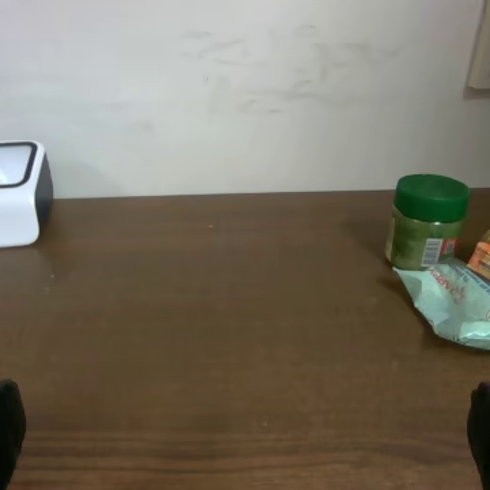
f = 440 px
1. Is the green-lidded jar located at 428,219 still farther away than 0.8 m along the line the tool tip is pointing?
nope
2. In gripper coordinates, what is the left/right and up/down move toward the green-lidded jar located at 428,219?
0.170 m right, 0.077 m down
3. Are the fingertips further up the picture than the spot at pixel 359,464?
yep
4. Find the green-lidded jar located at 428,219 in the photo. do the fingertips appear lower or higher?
lower
